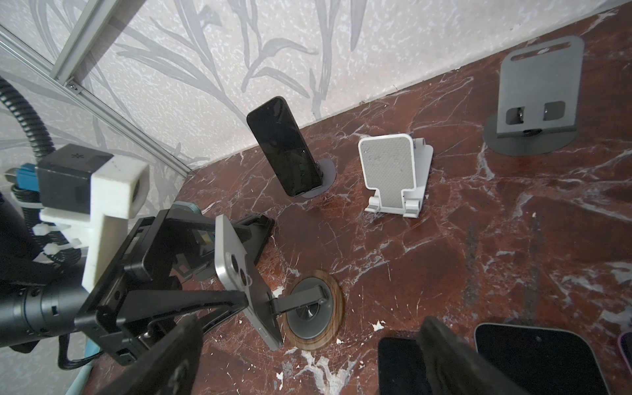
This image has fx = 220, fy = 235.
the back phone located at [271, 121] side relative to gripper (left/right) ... left
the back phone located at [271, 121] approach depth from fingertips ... 0.291 metres
